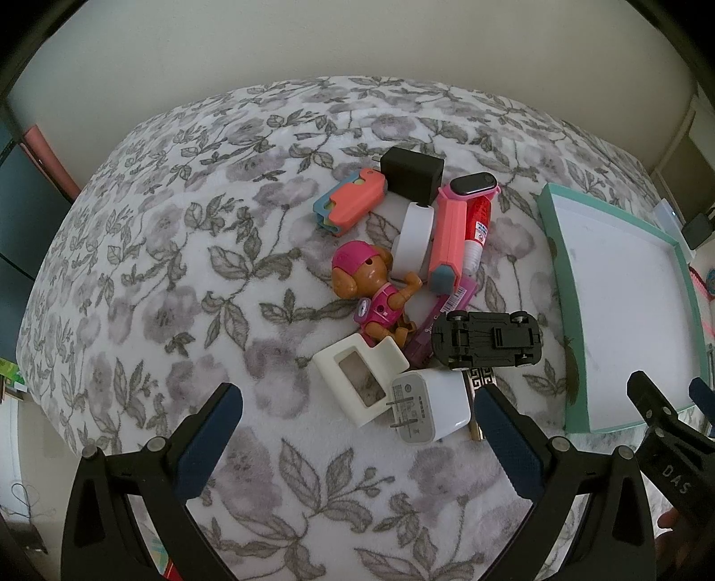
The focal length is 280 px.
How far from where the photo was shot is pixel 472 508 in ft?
0.45

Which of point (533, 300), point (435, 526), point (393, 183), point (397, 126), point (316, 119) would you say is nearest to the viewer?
point (435, 526)

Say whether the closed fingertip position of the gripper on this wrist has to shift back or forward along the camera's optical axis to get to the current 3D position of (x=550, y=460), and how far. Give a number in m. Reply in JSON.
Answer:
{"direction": "back", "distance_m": 0.075}

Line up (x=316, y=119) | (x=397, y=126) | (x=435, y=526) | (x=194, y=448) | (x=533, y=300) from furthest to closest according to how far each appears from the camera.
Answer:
(x=316, y=119) → (x=397, y=126) → (x=533, y=300) → (x=435, y=526) → (x=194, y=448)

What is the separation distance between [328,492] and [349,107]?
433 millimetres

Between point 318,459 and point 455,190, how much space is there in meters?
0.21

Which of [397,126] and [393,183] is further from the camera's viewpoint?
[397,126]

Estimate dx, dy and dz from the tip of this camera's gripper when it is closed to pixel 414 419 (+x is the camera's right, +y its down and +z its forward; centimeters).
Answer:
(3.3, 2.9, 1.3)

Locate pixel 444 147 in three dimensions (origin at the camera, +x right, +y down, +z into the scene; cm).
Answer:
(9.9, -17.9, 26.0)

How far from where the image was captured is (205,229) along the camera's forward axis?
0.24 m

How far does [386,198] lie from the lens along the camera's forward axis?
0.24 metres

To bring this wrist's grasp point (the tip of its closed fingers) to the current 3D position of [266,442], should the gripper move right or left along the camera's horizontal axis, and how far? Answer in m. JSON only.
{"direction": "left", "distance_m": 0.062}

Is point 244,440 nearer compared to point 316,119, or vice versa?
point 244,440

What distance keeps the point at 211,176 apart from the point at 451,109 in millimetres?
332

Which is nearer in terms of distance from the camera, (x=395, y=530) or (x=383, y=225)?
(x=395, y=530)

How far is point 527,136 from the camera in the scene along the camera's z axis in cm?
27.3

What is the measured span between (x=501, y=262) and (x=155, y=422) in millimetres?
326

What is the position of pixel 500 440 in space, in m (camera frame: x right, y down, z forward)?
(0.052, 0.048, 0.081)

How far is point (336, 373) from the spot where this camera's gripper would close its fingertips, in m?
0.03

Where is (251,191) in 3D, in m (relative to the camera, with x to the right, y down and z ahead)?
(-0.110, -0.123, 0.257)

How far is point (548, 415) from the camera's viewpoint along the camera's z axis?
15.7cm

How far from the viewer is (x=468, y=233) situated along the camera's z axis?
0.20 metres

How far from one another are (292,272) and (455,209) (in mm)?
133

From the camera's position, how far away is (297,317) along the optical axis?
0.20 metres

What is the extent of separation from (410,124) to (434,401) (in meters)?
0.30

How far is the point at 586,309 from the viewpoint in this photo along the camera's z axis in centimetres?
18.1

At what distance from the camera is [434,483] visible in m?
0.15
